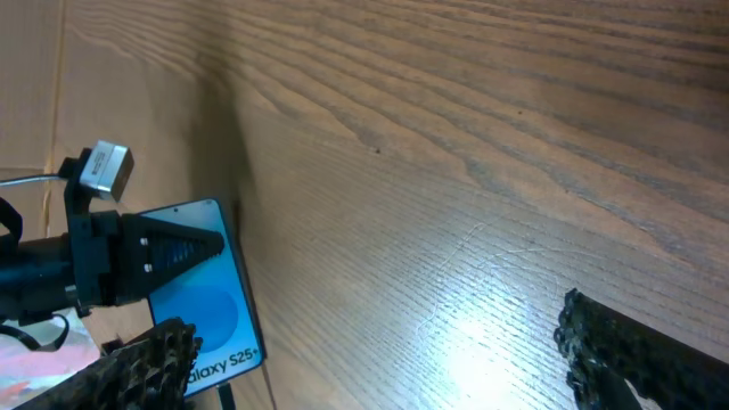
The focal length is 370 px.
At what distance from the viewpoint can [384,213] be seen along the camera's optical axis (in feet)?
0.80

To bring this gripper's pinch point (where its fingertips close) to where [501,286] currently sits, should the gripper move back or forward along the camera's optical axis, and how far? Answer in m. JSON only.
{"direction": "forward", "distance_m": 0.106}

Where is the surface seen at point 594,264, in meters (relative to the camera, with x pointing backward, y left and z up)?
(-0.174, -0.111, -0.029)

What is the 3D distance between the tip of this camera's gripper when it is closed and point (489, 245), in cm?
13.1

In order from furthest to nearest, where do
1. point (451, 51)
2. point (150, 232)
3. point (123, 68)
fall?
point (123, 68), point (150, 232), point (451, 51)

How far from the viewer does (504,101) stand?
0.20 meters

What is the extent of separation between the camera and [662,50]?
15.7 cm

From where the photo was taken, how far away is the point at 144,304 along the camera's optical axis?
470 millimetres

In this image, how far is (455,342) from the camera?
217 millimetres

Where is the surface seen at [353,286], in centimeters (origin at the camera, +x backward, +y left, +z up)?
(-26.2, 0.5, -5.9)

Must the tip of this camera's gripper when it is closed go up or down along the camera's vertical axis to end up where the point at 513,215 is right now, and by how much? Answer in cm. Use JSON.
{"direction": "up", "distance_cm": 2.8}

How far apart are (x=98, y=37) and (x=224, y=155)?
0.36 metres

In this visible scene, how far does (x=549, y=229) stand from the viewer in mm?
185

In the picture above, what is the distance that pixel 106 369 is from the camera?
0.07 meters

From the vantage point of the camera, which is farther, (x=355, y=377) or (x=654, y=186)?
(x=355, y=377)

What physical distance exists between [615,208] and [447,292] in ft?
0.32

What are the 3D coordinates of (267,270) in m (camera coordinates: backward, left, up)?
(-0.319, 0.081, -0.058)

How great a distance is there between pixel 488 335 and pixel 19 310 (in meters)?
0.31

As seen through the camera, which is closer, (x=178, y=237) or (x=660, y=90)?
(x=660, y=90)

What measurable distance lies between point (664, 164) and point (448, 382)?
160mm

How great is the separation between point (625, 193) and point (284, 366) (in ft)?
0.90

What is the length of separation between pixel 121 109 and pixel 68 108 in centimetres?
21.8

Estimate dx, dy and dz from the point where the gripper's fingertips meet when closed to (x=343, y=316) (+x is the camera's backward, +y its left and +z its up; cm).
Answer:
(-17.4, 1.3, -4.7)

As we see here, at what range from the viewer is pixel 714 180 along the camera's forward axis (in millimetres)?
149

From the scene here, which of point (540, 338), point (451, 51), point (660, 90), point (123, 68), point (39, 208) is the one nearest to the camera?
point (660, 90)

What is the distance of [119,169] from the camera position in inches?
11.75

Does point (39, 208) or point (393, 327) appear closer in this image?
point (393, 327)
